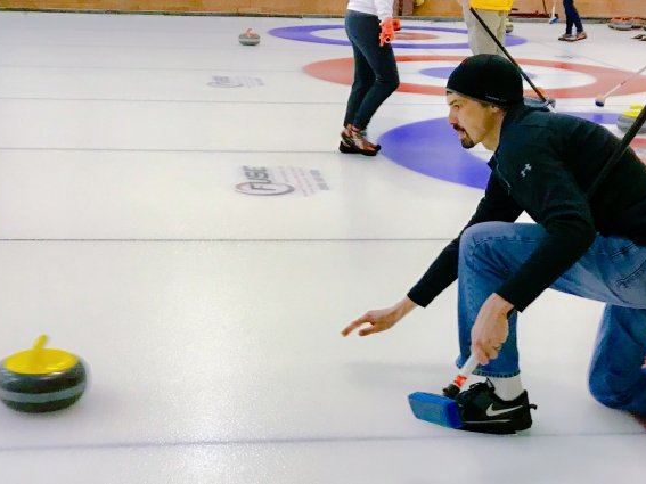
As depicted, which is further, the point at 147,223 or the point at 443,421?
the point at 147,223

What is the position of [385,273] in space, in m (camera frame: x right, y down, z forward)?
(0.25, 0.13, 3.75)

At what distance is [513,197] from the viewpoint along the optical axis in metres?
2.36

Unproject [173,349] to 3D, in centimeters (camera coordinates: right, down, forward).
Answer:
(-47, 33, 299)

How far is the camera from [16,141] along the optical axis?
5.77 m

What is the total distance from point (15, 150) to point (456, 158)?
260 cm

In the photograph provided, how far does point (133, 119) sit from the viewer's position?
6.68 m

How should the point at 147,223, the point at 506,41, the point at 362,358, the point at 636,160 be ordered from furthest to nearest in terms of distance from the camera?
1. the point at 506,41
2. the point at 147,223
3. the point at 362,358
4. the point at 636,160

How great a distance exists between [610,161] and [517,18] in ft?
49.4

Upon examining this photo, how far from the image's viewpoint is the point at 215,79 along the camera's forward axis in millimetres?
8741

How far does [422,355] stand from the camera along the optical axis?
9.84 ft

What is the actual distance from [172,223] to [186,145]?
5.53ft

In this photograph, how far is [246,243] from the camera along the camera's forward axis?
406 cm

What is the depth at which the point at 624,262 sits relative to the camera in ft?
7.42

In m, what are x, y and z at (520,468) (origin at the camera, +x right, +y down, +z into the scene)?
(0.49, 0.56, 2.35)

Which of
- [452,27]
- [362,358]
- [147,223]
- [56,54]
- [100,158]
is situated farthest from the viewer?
[452,27]

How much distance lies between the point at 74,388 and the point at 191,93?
5.58m

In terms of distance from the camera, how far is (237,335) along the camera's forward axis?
311 cm

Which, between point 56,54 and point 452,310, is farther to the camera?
point 56,54

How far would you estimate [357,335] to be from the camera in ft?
10.3

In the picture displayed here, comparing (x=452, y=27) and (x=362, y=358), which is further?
(x=452, y=27)

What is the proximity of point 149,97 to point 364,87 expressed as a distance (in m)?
2.50

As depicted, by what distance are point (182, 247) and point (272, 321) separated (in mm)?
881
